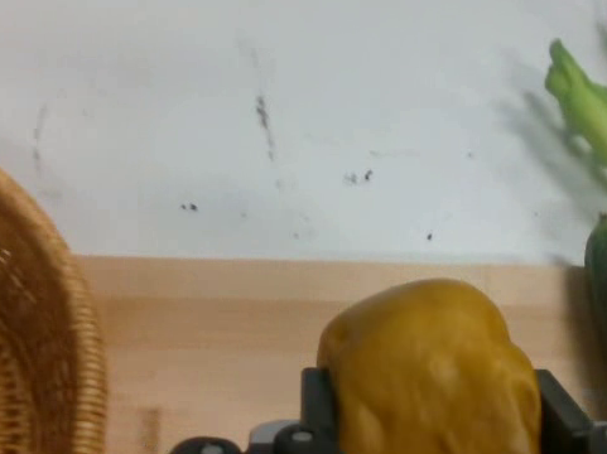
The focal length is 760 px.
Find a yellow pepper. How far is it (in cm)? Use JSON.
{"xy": [438, 397], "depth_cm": 15.1}
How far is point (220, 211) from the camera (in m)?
0.376
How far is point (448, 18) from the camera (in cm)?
41.6
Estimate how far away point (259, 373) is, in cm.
33.1
